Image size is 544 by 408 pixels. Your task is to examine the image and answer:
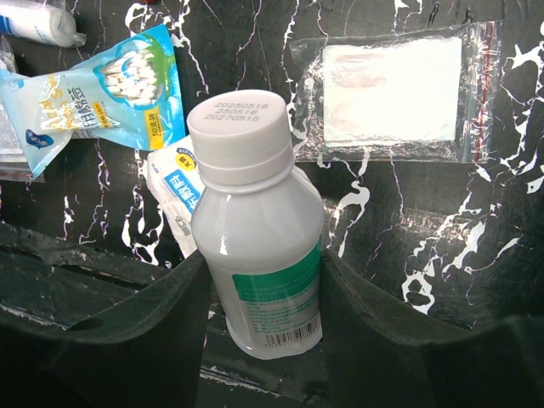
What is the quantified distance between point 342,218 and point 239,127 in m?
0.199

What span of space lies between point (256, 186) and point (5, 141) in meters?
0.336

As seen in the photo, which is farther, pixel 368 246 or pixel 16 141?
pixel 16 141

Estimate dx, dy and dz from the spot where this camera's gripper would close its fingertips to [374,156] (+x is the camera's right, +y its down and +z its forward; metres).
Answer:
(0.077, -0.055, 0.118)

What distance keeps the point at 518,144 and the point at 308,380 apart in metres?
0.249

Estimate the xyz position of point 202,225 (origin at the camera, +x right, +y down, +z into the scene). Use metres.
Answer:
(-0.022, 0.007, 0.118)

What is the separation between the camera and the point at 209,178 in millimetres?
107

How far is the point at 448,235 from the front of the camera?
26.8cm

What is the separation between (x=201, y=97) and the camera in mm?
290

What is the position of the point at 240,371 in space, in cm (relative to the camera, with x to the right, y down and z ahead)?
(-2.9, 15.5, 33.9)

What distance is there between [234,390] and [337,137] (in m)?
0.250

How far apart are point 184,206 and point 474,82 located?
0.225 meters

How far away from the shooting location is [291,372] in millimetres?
327

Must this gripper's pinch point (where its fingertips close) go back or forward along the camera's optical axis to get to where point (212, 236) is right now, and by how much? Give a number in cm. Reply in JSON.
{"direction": "back", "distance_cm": 3.4}

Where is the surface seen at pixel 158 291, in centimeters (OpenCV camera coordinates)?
(-3.0, 2.3, 9.7)

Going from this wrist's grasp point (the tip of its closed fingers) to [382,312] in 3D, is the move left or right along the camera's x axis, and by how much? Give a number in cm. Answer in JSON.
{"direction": "right", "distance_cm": 2.8}

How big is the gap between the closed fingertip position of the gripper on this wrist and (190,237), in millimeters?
164

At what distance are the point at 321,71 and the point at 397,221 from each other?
122 mm

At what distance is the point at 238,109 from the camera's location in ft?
0.351

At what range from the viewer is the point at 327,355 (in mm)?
122

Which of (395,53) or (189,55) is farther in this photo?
(189,55)

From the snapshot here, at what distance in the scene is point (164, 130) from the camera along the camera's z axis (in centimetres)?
28.9

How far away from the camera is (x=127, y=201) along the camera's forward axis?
32.6 centimetres

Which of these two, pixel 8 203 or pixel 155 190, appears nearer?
pixel 155 190

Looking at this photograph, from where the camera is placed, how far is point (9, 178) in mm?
351

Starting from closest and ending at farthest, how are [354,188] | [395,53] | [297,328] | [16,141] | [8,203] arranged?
[297,328]
[395,53]
[354,188]
[16,141]
[8,203]

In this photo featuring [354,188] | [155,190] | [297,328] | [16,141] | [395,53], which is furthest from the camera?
[16,141]
